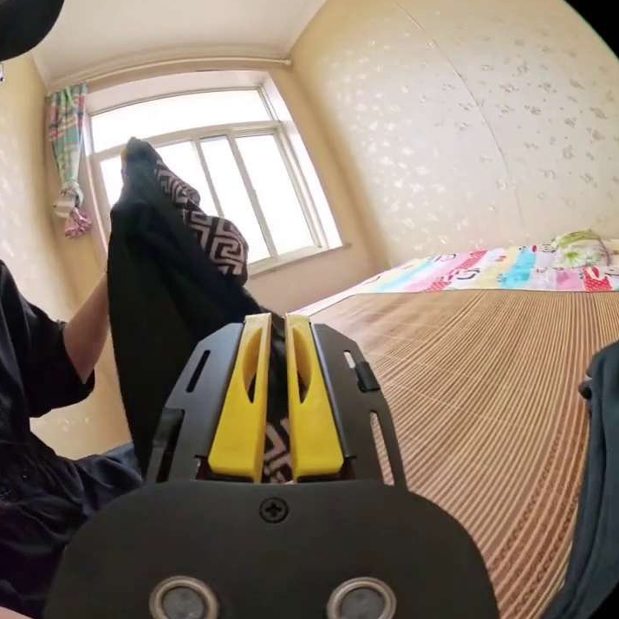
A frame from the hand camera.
Operator: Depth-wise, which is further back, pixel (318, 235) or pixel (100, 232)?
Robot: Pixel (318, 235).
Operator: Please estimate how far pixel (100, 232) lies from pixel (454, 420).
Robot: Approx. 229 cm.
Operator: Would you say pixel (454, 420) lies more than 20 cm from where the camera is?
Robot: Yes.
Operator: What is the depth value of pixel (400, 146)?
Robot: Approx. 163 cm.
Operator: Could you estimate how far pixel (270, 233) is from the camera?
Robot: Approx. 217 cm.
Operator: Looking at this photo, what's the depth of pixel (432, 147)?
Robot: Approx. 143 cm.
Operator: Guess how far pixel (373, 179) is from the lens.
Robot: Approx. 199 cm.
Operator: Pixel (373, 179) to pixel (270, 233), how far?
Robot: Approx. 106 cm.
